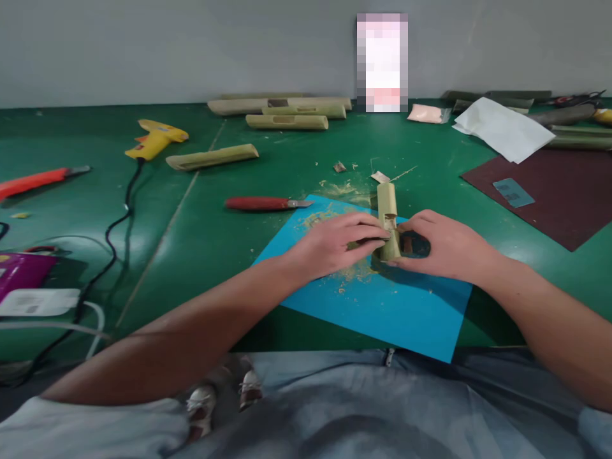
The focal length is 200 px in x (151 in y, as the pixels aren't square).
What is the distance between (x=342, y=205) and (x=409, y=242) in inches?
5.28

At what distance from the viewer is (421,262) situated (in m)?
0.20

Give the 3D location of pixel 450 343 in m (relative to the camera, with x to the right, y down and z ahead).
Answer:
(0.160, 0.180, 0.195)

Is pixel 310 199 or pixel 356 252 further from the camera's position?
pixel 310 199

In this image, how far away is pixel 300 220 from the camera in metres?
0.35

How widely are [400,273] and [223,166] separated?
0.41 meters

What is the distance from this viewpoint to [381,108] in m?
0.45

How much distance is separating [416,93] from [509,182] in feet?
1.11

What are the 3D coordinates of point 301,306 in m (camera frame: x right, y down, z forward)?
(-0.004, 0.131, 0.284)

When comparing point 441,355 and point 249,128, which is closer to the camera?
point 441,355

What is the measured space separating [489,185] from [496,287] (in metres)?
0.23

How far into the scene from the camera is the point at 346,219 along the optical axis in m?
0.24

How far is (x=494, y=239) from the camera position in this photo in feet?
0.72

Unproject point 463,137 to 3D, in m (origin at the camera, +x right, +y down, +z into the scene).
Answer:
(0.291, -0.243, 0.314)

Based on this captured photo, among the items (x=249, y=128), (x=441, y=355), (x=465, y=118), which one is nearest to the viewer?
(x=441, y=355)

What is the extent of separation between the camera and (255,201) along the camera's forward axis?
0.37 m

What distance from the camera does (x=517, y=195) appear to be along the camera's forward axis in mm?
229

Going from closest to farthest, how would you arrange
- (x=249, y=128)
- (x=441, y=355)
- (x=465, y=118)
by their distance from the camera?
(x=441, y=355)
(x=465, y=118)
(x=249, y=128)

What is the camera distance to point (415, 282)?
239mm

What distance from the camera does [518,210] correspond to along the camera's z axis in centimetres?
22.2

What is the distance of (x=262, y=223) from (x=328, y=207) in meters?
0.11

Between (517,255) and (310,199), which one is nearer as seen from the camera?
(517,255)

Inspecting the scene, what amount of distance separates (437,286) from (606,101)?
2.082ft
